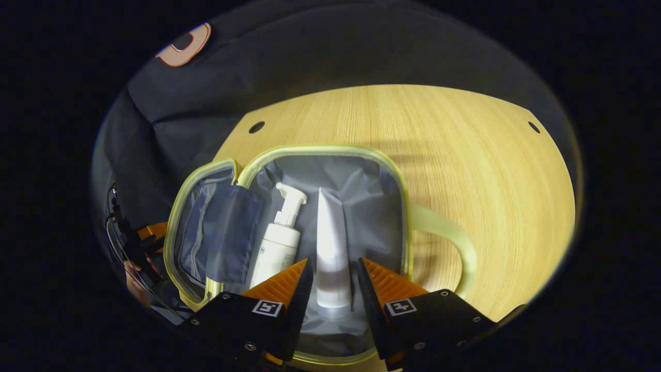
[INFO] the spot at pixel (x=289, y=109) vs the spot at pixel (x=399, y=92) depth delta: 70 mm
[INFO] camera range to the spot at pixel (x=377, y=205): 182 mm
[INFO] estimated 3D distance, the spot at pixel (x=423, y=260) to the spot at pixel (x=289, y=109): 461 mm
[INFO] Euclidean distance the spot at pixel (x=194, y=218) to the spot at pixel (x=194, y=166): 357 mm
